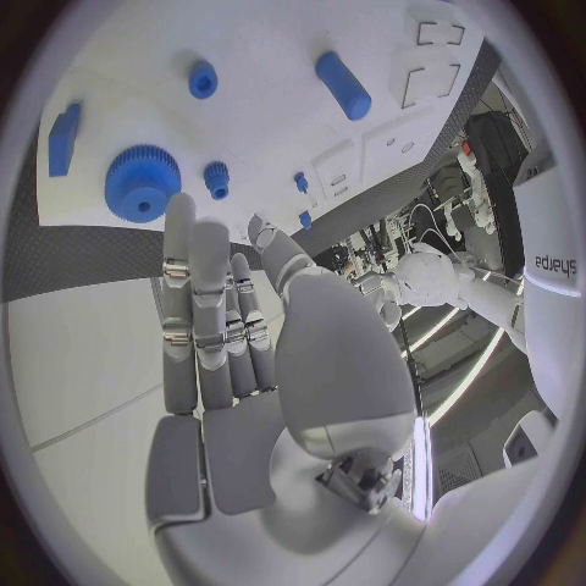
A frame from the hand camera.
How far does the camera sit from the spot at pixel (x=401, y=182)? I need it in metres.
0.32 m
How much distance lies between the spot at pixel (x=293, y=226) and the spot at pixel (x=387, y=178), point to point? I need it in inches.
9 in
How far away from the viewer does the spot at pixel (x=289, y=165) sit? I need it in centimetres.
16 cm
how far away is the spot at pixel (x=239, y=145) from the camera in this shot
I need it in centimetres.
11 cm
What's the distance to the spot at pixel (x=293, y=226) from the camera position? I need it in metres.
0.33 m
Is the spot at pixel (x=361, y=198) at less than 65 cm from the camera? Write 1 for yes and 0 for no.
1
